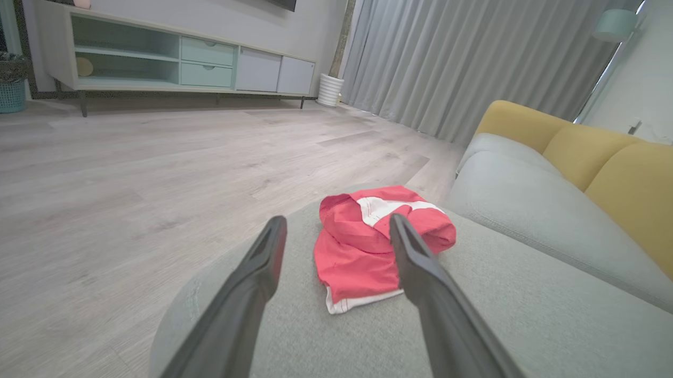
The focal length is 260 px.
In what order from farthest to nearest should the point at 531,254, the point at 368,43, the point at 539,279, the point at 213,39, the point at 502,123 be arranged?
the point at 368,43
the point at 502,123
the point at 213,39
the point at 531,254
the point at 539,279

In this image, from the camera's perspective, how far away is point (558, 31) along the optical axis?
2.84 m

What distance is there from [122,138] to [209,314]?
1566mm

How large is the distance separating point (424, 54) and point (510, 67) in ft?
3.45

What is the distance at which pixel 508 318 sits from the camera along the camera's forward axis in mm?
279

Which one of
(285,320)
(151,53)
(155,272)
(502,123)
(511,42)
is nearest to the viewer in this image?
(285,320)

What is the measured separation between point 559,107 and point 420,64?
174.7 centimetres

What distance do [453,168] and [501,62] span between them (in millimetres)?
1829

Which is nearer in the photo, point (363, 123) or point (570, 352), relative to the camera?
point (570, 352)

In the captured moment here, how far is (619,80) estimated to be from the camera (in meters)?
2.30

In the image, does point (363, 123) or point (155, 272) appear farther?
point (363, 123)

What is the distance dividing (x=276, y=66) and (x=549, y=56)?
3.06 m

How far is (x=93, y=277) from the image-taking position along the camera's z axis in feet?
1.90

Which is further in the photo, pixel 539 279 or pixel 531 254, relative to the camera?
pixel 531 254

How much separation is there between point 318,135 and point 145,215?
4.928 feet

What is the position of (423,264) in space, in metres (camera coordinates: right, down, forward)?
(0.025, 0.022, 0.075)

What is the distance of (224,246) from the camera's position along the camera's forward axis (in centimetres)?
77.9

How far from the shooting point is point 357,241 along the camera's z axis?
30.1 centimetres

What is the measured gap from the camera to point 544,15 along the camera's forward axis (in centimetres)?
285.6

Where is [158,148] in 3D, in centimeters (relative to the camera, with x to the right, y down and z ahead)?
(-85.1, -19.6, 123.7)

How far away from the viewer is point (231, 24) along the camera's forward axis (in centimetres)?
216.6

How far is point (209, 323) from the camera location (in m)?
0.06

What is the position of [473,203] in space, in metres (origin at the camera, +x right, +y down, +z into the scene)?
(0.379, 0.040, 0.719)
